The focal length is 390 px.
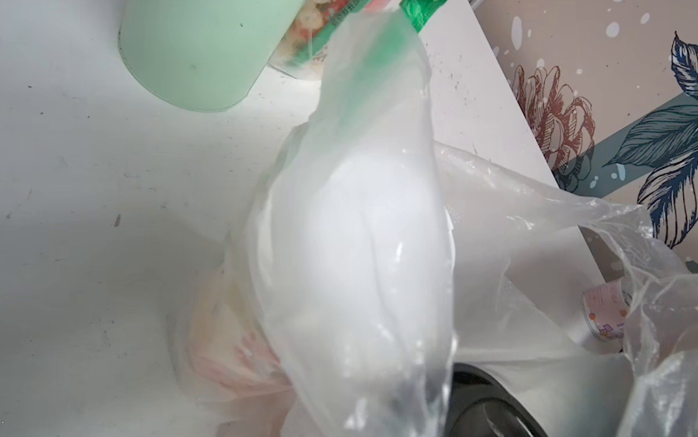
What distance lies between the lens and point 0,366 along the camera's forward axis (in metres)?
0.23

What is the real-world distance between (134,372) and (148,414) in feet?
0.08

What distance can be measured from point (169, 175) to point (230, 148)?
0.06 meters

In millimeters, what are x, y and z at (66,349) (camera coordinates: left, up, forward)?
(152, -65, 249)

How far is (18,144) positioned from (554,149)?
77.6 cm

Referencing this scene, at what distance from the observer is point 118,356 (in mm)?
259

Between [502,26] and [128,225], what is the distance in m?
0.80

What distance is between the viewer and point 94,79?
309 millimetres

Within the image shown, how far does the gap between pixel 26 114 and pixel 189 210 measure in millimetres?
110

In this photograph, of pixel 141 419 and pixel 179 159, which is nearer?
pixel 141 419

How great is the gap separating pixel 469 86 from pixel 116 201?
0.54 meters

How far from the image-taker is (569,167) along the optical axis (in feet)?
2.35

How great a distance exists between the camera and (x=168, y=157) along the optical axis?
31.8 centimetres

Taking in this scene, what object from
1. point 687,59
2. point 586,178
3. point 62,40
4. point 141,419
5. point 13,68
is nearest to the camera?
point 141,419

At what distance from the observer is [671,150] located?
0.57 metres

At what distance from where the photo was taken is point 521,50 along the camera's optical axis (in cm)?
76.5

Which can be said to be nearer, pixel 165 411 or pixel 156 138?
pixel 165 411

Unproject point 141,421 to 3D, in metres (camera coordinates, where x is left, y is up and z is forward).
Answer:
(0.115, -0.106, 0.254)

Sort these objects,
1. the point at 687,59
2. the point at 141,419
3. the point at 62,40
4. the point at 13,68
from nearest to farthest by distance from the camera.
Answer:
the point at 141,419
the point at 13,68
the point at 62,40
the point at 687,59

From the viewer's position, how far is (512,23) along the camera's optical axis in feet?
2.55

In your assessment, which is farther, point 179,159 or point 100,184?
point 179,159

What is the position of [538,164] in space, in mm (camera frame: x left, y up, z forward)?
(-346, 93, 675)

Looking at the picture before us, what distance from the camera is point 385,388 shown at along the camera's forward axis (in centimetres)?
8.7
